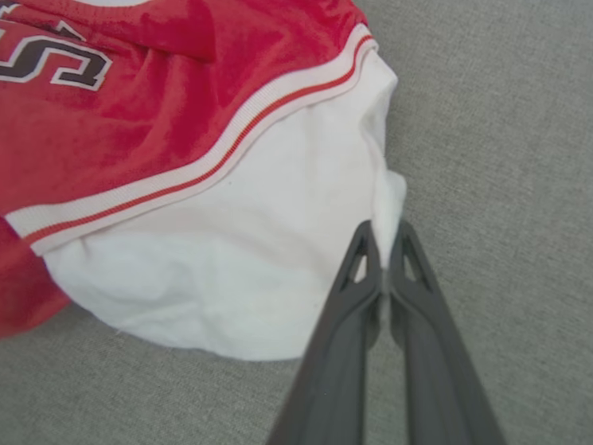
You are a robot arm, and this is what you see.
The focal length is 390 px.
In camera coordinates, the spot at pixel (53, 269) has a depth of 15.8 cm.
The distance from the camera to the spot at pixel (165, 104) comes out to 18.5 cm.
From where the picture was taken, the spot at pixel (83, 341) is about 18.5 cm away.
The depth at the spot at pixel (140, 134) is 18.1 cm.
The spot at pixel (165, 104) lies at a distance from the spot at pixel (120, 204) of about 5.0 cm.
